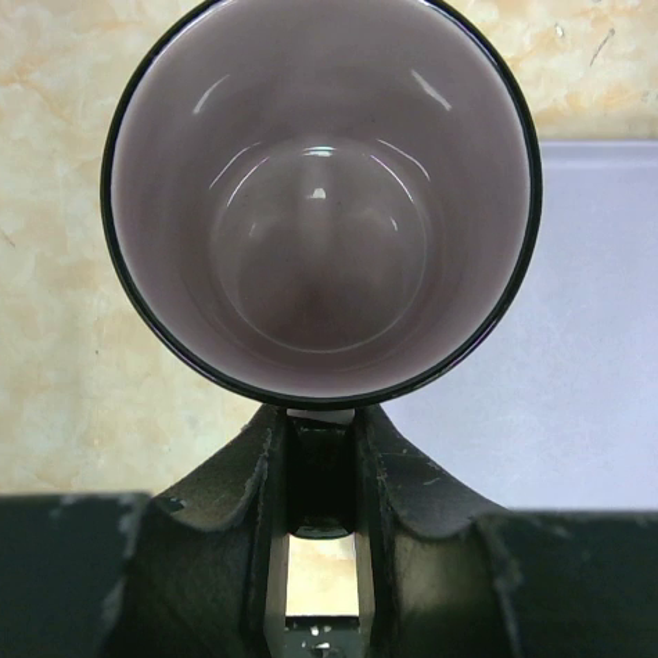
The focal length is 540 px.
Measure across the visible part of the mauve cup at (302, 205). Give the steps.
True span: about 8.5 cm
Endpoints: (103, 205), (540, 205)
Span in pixels = 540 - 103 = 437 px
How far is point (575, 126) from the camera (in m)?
0.26
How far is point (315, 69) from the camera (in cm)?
12.6
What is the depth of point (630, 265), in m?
0.26
